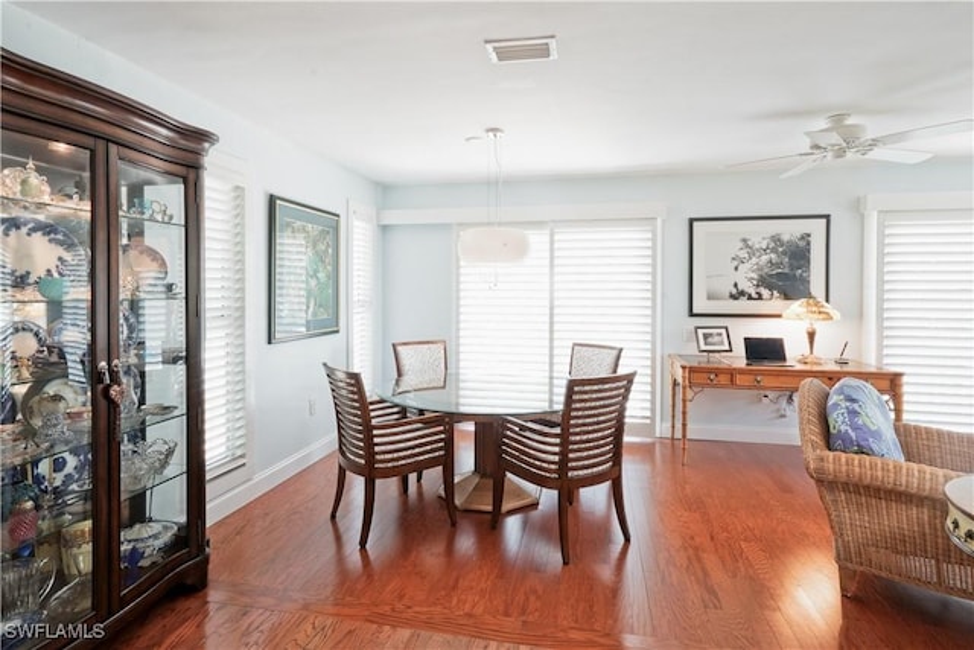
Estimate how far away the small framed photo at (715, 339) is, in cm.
471.1
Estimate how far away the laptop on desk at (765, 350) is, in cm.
437.1
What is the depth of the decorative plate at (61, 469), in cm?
191.0
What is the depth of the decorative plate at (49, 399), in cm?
189.0
